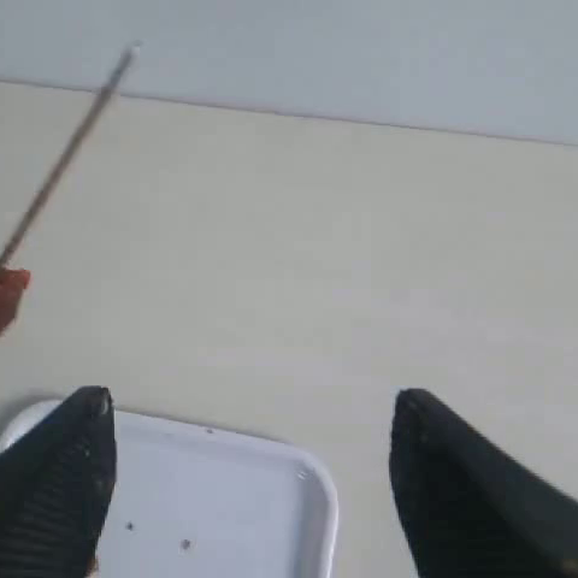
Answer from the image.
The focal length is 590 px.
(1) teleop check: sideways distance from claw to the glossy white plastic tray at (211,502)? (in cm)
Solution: 2.1 cm to the left
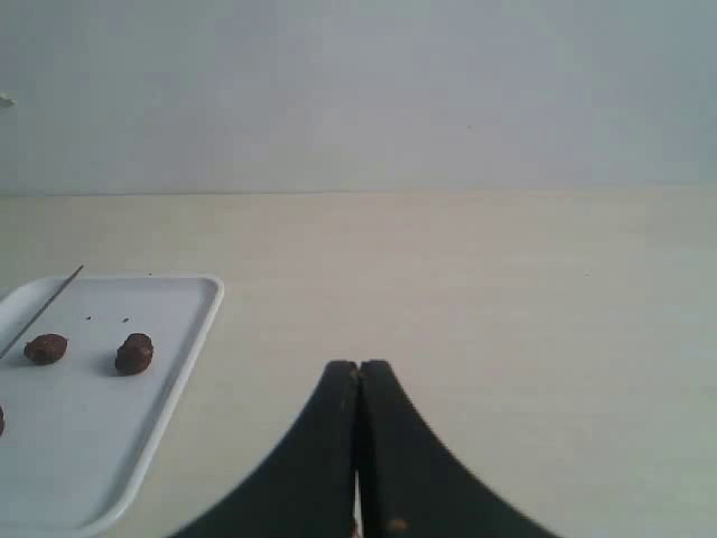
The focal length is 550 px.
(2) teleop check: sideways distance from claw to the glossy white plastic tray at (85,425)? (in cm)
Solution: 17.8 cm to the left
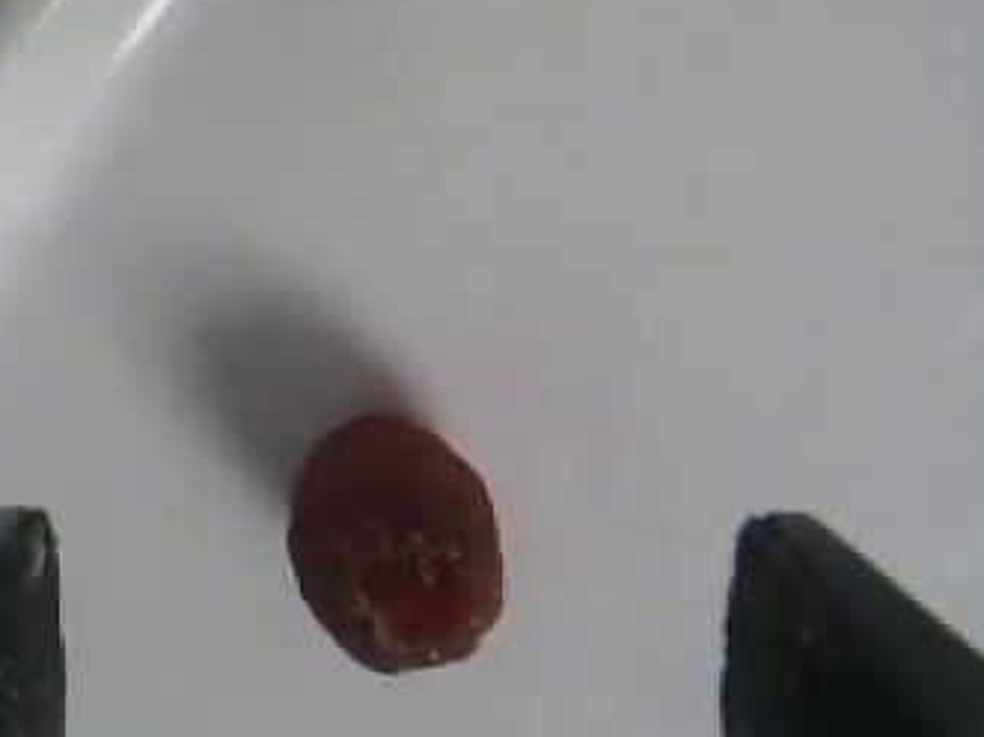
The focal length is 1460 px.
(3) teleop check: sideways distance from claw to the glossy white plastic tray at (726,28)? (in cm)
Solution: 3.9 cm to the right
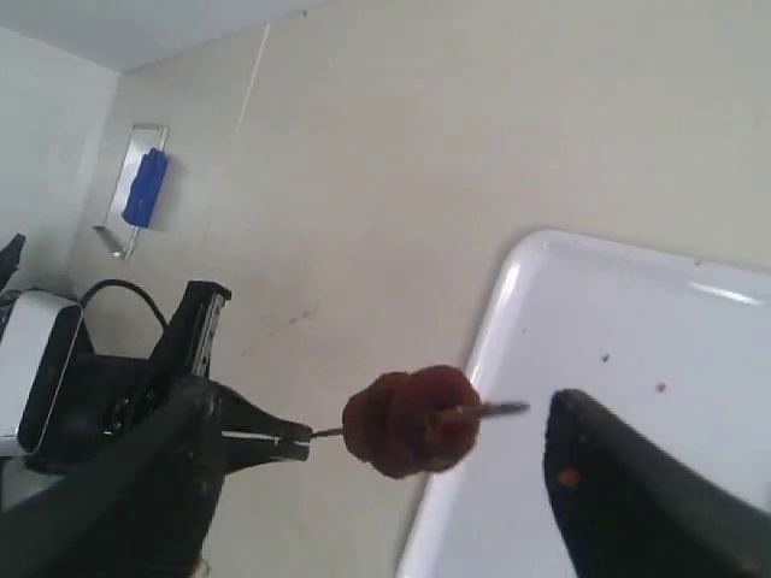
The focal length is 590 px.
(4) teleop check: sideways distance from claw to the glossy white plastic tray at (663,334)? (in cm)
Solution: 14.0 cm to the right
